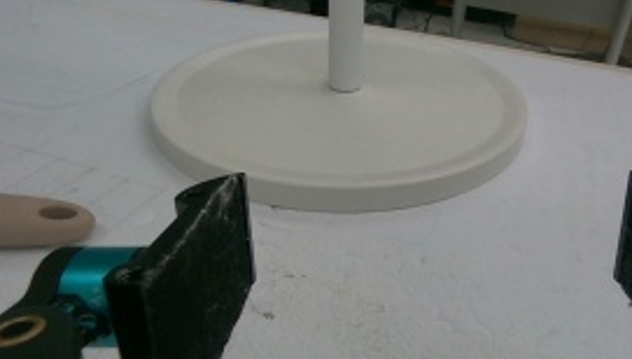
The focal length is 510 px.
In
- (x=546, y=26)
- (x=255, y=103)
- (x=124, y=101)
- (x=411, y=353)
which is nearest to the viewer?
(x=411, y=353)

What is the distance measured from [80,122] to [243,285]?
0.713ft

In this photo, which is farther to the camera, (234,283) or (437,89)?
(437,89)

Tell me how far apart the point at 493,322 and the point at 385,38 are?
258 mm

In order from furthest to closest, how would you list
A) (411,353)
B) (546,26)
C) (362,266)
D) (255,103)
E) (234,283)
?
(546,26) → (255,103) → (362,266) → (411,353) → (234,283)

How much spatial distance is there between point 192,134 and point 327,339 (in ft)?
0.417

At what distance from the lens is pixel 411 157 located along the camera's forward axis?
224 mm

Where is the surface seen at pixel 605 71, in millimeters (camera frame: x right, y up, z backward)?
(210, 79, -344)

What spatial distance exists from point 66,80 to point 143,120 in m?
0.081

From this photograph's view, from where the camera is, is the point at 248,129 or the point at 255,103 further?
the point at 255,103

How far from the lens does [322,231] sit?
20.0cm

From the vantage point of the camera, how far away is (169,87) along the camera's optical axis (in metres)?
0.288

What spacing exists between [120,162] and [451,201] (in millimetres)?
152

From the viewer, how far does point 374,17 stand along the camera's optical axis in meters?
1.722

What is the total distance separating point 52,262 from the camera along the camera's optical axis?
0.262 ft

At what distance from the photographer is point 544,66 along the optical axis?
35.1cm

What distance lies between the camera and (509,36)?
2.438 m

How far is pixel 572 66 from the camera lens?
0.351 meters

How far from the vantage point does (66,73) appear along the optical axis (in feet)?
1.105

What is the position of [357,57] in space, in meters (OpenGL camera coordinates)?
(0.023, 0.067, -0.276)

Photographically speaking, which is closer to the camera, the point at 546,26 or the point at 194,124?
the point at 194,124

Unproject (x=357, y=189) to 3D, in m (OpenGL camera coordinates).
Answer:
(0.018, -0.004, -0.205)

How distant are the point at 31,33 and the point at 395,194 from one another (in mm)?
331
